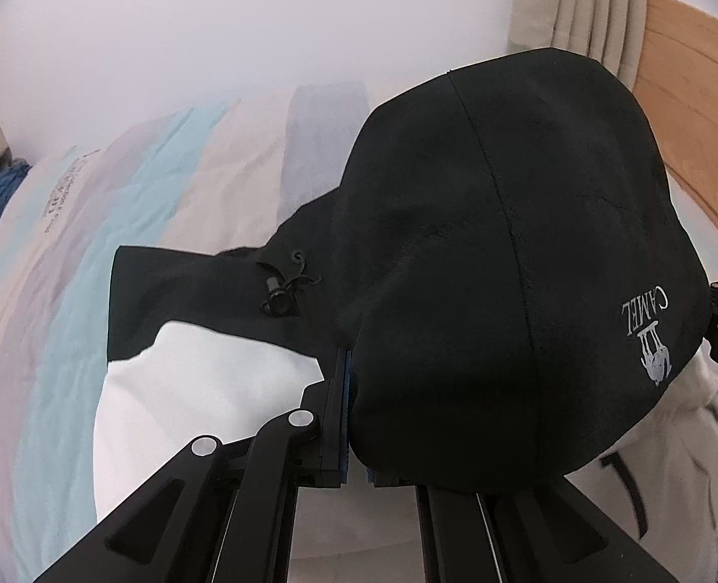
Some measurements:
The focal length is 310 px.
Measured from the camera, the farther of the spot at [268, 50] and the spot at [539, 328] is the spot at [268, 50].
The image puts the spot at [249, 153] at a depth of 0.420 metres.
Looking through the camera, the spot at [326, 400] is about 0.086 metres away.
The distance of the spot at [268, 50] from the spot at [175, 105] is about 0.273 metres.
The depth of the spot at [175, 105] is 0.573 metres.
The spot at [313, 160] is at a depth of 0.403 metres.
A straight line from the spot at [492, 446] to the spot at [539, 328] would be 0.026 metres long.
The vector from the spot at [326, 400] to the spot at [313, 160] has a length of 0.388 metres.
